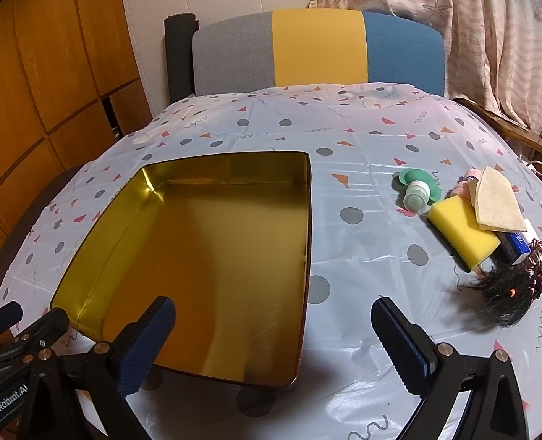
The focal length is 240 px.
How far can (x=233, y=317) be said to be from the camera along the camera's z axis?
0.676ft

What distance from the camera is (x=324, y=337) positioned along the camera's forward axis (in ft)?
0.60

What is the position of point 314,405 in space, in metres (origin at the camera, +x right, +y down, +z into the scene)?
(0.034, 0.146, 0.140)

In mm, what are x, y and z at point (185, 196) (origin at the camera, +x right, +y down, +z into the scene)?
(-135, -38, 351)

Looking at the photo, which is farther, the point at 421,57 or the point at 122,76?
the point at 122,76

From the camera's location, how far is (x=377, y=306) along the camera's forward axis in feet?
0.32

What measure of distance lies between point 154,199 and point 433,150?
55.8 centimetres

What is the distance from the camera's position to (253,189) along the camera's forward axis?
34.1cm

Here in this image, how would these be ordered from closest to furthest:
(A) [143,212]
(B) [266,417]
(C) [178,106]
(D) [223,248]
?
(B) [266,417] < (D) [223,248] < (A) [143,212] < (C) [178,106]

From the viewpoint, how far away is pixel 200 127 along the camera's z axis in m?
0.55

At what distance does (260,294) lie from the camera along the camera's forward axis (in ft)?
0.73

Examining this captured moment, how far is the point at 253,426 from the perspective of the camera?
0.13m

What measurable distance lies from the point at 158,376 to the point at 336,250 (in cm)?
22.7

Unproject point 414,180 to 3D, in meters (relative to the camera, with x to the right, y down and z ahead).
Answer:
(0.207, -0.059, 0.292)

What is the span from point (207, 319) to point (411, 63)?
1.10m

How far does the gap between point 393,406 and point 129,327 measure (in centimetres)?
19.8

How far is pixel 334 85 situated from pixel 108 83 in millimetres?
1139

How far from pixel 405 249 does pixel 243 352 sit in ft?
0.69

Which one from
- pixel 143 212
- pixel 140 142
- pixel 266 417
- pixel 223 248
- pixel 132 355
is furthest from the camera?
pixel 140 142

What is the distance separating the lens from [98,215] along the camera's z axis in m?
0.36

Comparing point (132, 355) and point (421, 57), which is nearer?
point (132, 355)

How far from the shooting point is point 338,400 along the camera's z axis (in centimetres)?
14.0
